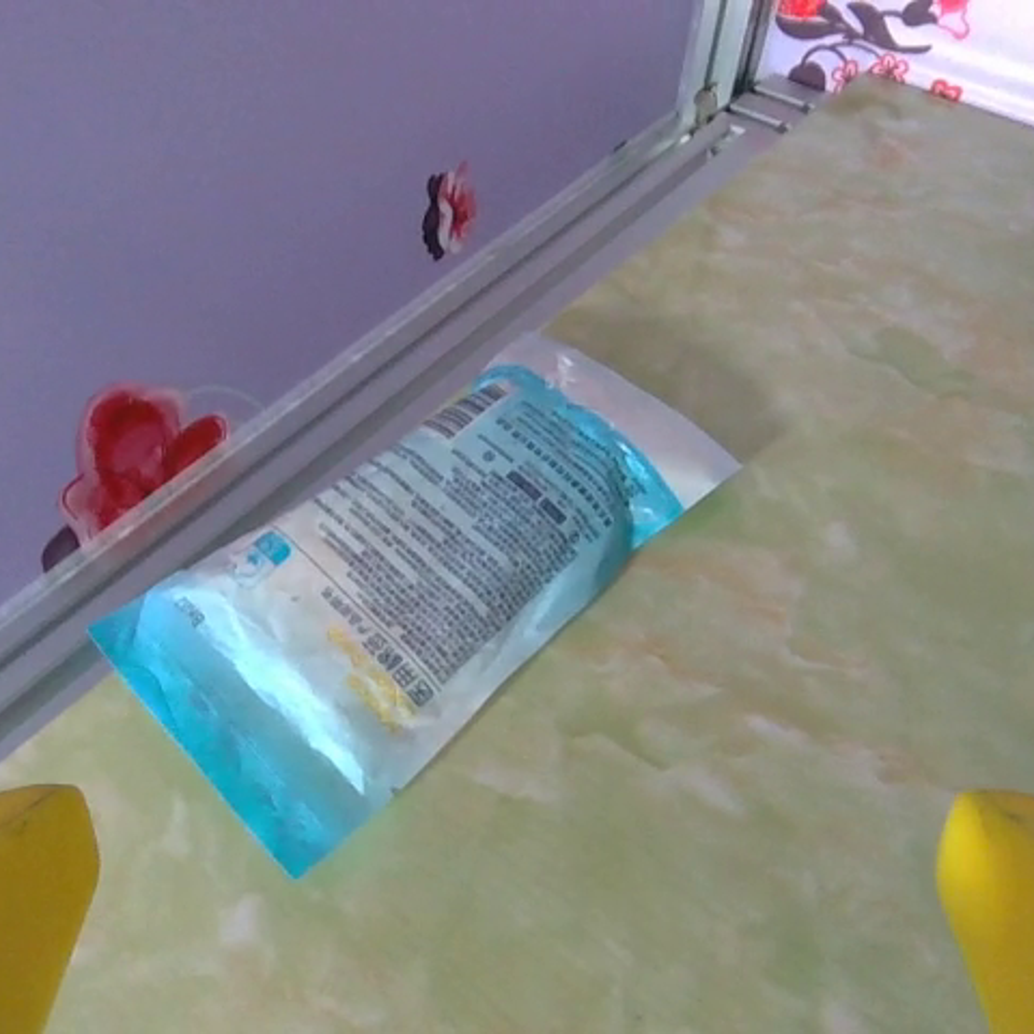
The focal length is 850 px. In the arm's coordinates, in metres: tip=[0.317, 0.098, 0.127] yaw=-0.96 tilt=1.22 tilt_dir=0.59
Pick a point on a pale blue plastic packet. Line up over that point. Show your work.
Pale blue plastic packet: pixel (397, 604)
Going straight down, the gripper lands at: (488, 993)
Error right in the image ≈ -0.027 m
Error up in the image ≈ 0.090 m
Image right, in the arm's axes = (cos(yaw), sin(yaw)) = (cos(-0.96), sin(-0.96)) = (0.574, -0.819)
Image up, in the arm's axes = (-sin(yaw), cos(yaw)) = (0.819, 0.574)
Move = error right × image right + error up × image up = -0.027 × (0.574, -0.819) + 0.090 × (0.819, 0.574) = (0.058, 0.074) m
New position = tip + move = (0.317, 0.098) + (0.058, 0.074) = (0.375, 0.172) m
Distance to move = √(0.058² + 0.074²) = 0.094 m
Lined up before moving (within 0.02 m)? 0.094 ≥ 0.02, so no
